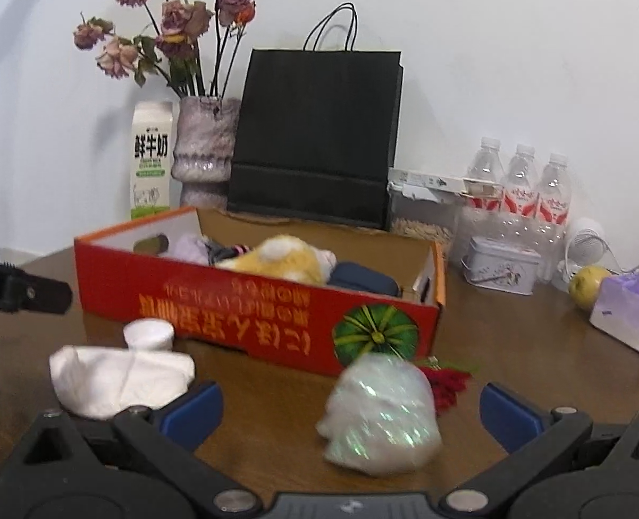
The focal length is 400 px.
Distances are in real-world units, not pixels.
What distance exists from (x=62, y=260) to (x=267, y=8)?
57.0 cm

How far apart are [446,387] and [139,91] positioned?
850mm

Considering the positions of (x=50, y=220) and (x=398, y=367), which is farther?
(x=50, y=220)

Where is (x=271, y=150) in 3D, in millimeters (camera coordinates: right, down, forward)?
(-76, -171, 602)

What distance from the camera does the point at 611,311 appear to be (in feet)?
1.285

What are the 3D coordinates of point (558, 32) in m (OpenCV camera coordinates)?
(0.407, -0.416, 0.520)

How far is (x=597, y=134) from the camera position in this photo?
54.5 centimetres

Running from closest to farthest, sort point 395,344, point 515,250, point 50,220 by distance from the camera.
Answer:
point 395,344 → point 515,250 → point 50,220

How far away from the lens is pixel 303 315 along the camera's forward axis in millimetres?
270

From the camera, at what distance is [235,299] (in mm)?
280

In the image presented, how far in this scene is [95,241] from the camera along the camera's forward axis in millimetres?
344

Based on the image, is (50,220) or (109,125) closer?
(109,125)

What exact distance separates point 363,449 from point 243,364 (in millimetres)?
139

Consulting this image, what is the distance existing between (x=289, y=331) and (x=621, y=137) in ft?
2.199

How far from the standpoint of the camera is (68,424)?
0.235 feet

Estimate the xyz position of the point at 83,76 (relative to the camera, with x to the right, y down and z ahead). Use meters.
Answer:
(-0.598, -0.467, 0.788)

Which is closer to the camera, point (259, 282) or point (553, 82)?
point (259, 282)

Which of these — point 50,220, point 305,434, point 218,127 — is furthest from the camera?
point 50,220

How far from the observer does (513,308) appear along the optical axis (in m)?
0.464

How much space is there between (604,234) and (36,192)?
1343 mm

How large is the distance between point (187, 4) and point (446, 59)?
43.0 centimetres

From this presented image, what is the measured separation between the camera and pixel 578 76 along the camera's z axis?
531 mm

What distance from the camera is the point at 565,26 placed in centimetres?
51.3
